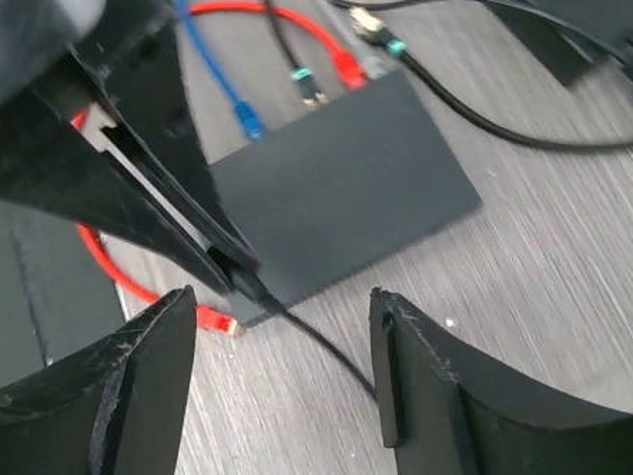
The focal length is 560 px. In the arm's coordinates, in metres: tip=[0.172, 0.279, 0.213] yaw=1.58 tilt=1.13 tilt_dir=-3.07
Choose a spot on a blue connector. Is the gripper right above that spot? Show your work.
Blue connector: at (250, 121)
Where the gripper would land: (334, 343)
Error right in the picture ≈ -0.052 m
Error up in the picture ≈ 0.139 m
Picture right, in the arm's axes = (cos(yaw), sin(yaw)) = (cos(1.58), sin(1.58)) = (-0.009, 1.000)
Picture up, in the arm's axes = (-sin(yaw), cos(yaw)) = (-1.000, -0.009)
Move = error right * picture right + error up * picture up = -0.052 * (-0.009, 1.000) + 0.139 * (-1.000, -0.009) = (-0.139, -0.053) m
Target = tip + move = (0.172, 0.279) + (-0.139, -0.053) = (0.033, 0.226) m
Length of the move = sqrt((-0.139)^2 + (-0.053)^2) = 0.149 m
Lined up (within 0.02 m)? 0.149 >= 0.02, so no
